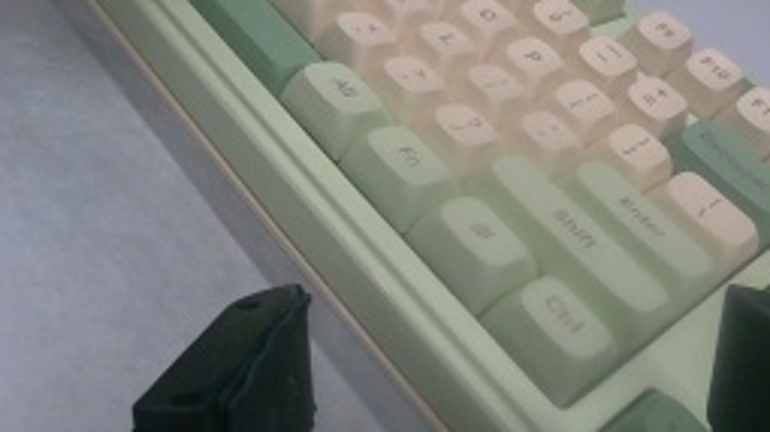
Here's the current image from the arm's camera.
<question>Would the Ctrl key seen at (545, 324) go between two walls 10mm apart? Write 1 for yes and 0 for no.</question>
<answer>0</answer>
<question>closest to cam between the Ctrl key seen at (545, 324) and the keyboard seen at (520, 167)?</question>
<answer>The Ctrl key.</answer>
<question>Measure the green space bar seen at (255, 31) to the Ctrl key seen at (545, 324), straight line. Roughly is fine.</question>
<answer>My estimate is 95mm.</answer>
